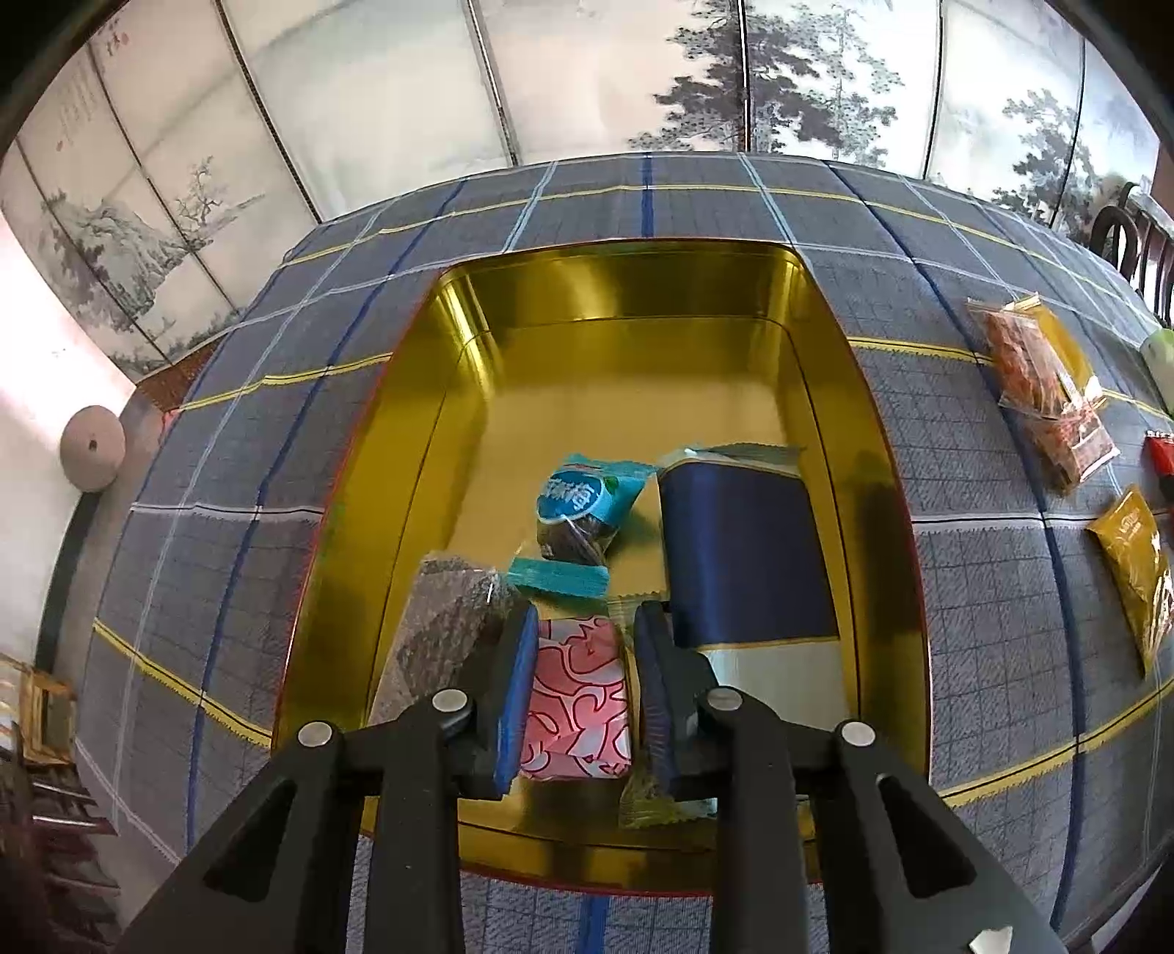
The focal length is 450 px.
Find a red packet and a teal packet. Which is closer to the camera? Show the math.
Red packet: at (577, 723), depth: about 11.0 cm
Teal packet: at (585, 501), depth: about 14.3 cm
Depths: 11.0 < 14.3
Answer: red packet
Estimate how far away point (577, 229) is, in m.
0.29
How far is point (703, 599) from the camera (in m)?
0.12
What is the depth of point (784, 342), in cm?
20.2
